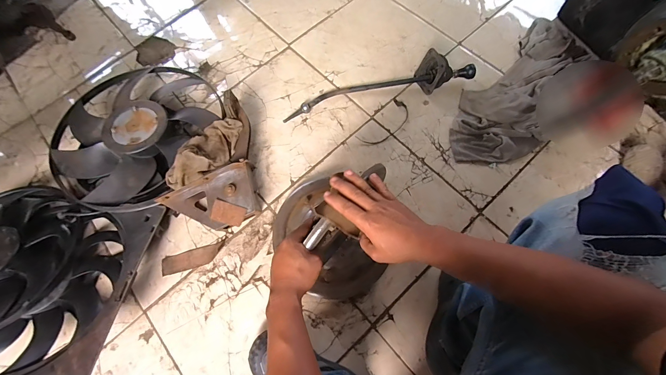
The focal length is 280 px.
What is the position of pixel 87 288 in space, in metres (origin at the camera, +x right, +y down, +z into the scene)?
(-0.597, 0.245, 0.681)

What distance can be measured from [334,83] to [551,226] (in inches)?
27.74

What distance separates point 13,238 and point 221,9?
88.8cm

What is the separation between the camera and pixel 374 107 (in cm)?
85.2

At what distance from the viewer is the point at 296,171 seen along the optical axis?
806mm

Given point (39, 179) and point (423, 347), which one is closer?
point (423, 347)

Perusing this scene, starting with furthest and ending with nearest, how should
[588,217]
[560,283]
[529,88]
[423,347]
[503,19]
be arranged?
[503,19]
[529,88]
[423,347]
[588,217]
[560,283]

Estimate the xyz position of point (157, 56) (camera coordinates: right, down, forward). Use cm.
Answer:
(-59.9, -44.7, 95.6)

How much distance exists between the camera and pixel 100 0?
1002 mm

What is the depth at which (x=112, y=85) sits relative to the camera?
909mm

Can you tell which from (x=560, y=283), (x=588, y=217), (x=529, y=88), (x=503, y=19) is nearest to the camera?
(x=560, y=283)

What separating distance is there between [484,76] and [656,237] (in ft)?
2.315

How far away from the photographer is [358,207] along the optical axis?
40.4cm

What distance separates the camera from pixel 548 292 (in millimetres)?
281

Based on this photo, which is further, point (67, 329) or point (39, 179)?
point (39, 179)

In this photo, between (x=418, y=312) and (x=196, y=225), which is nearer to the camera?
(x=418, y=312)

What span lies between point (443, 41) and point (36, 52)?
1.369 metres

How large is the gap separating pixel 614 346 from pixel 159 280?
0.851 metres

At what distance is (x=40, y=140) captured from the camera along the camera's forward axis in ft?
2.794

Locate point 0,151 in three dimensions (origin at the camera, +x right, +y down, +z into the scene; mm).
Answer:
(-990, -107, 834)

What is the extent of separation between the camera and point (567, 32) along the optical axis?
0.855 m

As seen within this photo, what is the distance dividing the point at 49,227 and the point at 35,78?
0.583m

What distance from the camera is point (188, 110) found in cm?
80.0
